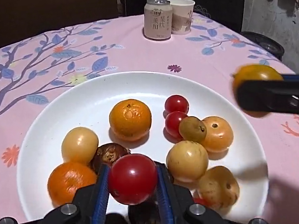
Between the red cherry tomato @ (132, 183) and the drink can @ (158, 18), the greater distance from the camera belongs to the drink can.
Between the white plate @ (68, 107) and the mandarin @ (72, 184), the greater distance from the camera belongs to the white plate.
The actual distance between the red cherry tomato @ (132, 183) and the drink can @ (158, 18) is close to 16.1 in.
